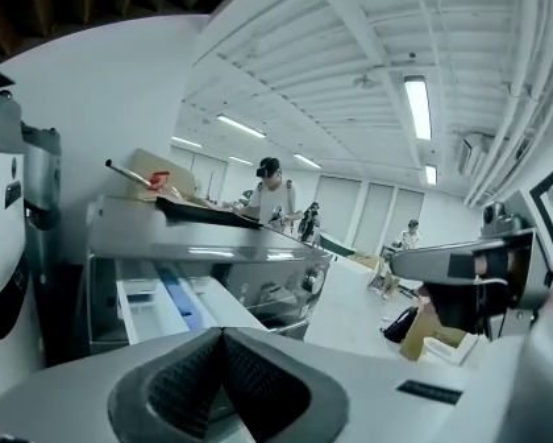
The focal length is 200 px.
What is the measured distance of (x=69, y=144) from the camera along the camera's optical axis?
2.691 ft

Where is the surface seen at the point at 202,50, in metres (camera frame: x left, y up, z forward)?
(0.668, 1.845, 1.650)

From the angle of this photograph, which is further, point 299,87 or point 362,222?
point 362,222

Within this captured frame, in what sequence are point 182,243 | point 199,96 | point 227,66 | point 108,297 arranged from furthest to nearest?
point 199,96 → point 227,66 → point 182,243 → point 108,297

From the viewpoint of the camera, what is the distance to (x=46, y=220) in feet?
1.812

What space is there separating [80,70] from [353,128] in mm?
3955

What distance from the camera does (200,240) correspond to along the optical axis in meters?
0.359

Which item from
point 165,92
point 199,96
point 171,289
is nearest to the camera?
point 171,289

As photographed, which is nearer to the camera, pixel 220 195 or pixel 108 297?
pixel 108 297

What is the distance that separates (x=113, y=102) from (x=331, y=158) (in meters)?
5.242

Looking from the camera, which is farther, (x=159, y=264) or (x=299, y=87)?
(x=299, y=87)

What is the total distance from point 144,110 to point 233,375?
70.33 inches

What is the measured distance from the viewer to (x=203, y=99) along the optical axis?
3.296 meters

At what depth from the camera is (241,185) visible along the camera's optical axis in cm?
570.5

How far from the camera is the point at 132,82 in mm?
1059

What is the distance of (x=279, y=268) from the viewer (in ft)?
1.297

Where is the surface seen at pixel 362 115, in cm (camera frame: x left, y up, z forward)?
(-143.1, 166.0, 301.5)

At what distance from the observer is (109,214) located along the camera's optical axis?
1.074ft

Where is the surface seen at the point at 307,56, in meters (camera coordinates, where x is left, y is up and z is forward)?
(-0.447, 1.839, 1.941)

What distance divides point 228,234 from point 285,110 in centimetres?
344.2

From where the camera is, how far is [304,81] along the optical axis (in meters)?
2.462

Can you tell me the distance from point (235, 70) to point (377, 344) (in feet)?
12.960

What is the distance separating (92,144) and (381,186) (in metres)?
6.687
